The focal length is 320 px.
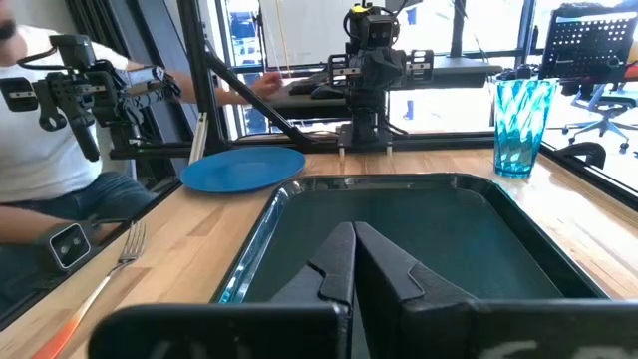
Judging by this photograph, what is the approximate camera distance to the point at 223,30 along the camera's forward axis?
10.716 ft

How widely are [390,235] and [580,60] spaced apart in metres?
2.442

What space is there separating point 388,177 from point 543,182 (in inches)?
10.41

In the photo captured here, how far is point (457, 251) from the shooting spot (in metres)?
0.380

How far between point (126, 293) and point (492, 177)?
0.583 metres

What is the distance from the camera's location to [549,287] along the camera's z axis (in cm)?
31.8

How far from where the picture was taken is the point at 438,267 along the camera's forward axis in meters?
0.356

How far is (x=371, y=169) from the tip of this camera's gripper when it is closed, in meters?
0.545

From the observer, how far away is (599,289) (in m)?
0.292

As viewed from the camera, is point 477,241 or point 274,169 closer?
point 477,241

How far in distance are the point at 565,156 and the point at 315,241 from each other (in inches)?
20.92

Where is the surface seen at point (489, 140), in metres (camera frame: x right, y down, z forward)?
(0.377, -0.092, 0.731)

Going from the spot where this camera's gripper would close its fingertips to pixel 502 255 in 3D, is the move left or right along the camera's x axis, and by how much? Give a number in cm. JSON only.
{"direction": "right", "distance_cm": 19.6}

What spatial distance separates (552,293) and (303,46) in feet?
9.542

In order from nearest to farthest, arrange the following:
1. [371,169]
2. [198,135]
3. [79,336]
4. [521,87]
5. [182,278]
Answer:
[79,336] < [182,278] < [521,87] < [371,169] < [198,135]

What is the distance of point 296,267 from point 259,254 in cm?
5.6

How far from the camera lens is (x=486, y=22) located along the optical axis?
9.609 feet

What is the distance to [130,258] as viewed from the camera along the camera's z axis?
398mm

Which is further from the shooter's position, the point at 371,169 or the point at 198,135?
the point at 198,135

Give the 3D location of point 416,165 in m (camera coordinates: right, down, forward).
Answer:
(0.185, -0.032, 0.650)

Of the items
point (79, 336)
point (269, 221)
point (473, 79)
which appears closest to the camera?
point (79, 336)

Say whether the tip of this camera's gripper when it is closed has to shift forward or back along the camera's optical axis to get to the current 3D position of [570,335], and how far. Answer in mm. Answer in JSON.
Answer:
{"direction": "back", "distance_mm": 75}

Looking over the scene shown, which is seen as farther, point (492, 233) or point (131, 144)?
point (131, 144)

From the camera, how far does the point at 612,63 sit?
2.045m

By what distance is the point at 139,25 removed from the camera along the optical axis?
2.338m

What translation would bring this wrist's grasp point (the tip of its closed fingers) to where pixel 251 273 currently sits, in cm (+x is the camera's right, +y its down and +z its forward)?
(-9.3, 8.7, 25.5)

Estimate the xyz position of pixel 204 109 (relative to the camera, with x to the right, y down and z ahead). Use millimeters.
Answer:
(-282, -169, 760)
